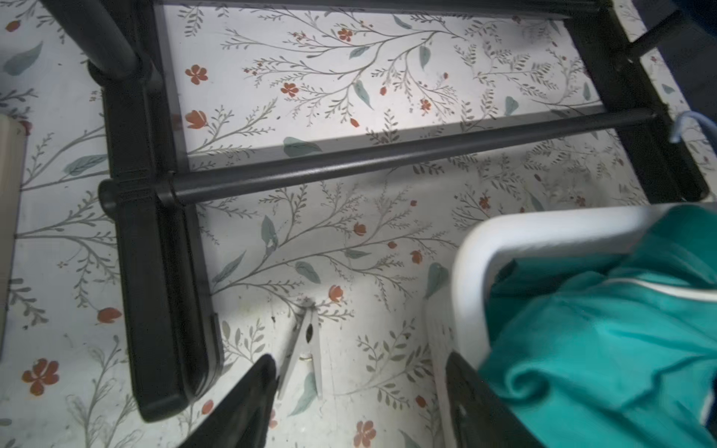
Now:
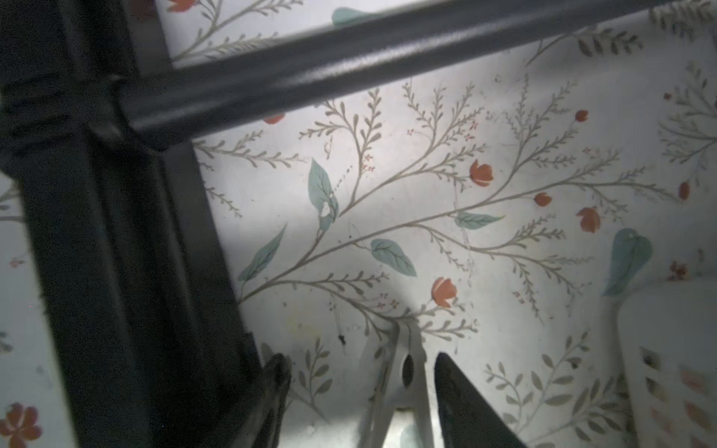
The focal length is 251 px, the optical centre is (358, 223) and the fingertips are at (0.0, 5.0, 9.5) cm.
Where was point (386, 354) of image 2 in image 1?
[298, 328]
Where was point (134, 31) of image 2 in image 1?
[176, 142]
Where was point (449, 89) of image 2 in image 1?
[345, 184]
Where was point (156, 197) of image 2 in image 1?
[179, 231]
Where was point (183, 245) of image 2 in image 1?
[191, 259]
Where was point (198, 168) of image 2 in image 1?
[196, 215]
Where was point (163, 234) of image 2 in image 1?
[181, 252]
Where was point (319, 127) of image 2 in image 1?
[271, 197]
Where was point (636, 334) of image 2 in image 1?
[431, 315]
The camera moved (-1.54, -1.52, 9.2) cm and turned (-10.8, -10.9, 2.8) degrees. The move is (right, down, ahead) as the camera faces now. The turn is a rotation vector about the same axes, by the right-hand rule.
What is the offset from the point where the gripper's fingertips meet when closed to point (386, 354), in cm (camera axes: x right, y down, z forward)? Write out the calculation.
In image 1: (298, 328)
Lens distortion: small
Corrected for the turn = (298, 328) rotated by (10.8, 10.9, -2.8) degrees = (353, 275)
Parallax in y = 275 - 354 = -79 px
Pixels from centre = 275 - 223 = 52 px
Depth = (focal length · move down - pixels from centre · move ahead) / parallax = (251 · (-1.52) - 52 · 9.2) / (-79) = (-381.52 - 478.4) / (-79) = -859.92 / (-79) = 10.9 cm
Right of the camera ≈ 1.2 cm
Down from the camera ≈ 5.3 cm
Offset = (right, down, depth) - fingertips = (1.2, 5.3, 10.9) - (0.0, 5.0, 9.5) = (1.2, 0.3, 1.4) cm
Would closing now pinch that exact spot? maybe
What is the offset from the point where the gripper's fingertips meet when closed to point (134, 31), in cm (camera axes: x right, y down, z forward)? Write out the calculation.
In image 1: (176, 142)
Lens distortion: small
Corrected for the turn = (176, 142) rotated by (10.8, 10.9, -2.8) degrees = (226, 106)
Parallax in x = 226 - 134 = 92 px
Pixels from centre = 226 - 358 = -132 px
Depth = (focal length · move right - pixels from centre · move ahead) / parallax = (251 · (-1.54) - (-132) · 9.2) / 92 = (-386.54 - (-1214.4)) / 92 = 827.86 / 92 = 9.0 cm
Right of the camera ≈ -8.0 cm
Down from the camera ≈ -6.4 cm
Offset = (right, down, depth) - fingertips = (-8.0, -6.4, 9.0) - (0.0, 5.0, 9.5) = (-8.0, -11.4, -0.5) cm
Would closing now pinch that exact spot? no
